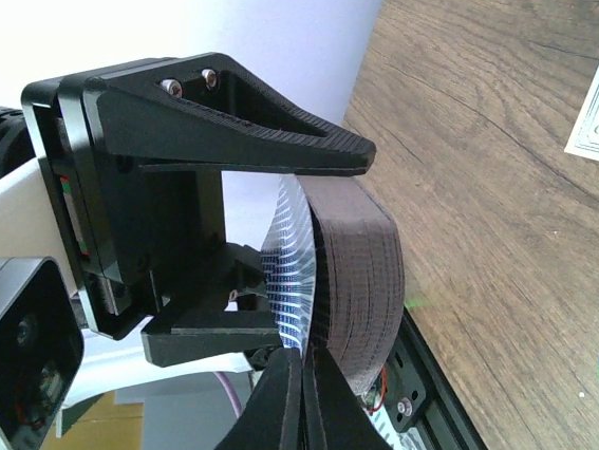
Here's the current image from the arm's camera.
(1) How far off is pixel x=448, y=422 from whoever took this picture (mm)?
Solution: 333
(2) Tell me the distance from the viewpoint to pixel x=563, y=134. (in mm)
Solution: 254
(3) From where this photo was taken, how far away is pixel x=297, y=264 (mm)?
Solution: 114
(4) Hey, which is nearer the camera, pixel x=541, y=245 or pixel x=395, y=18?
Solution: pixel x=541, y=245
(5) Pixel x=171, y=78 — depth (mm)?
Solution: 127
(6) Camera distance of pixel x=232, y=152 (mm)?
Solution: 115
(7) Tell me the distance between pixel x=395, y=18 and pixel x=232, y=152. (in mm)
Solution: 409
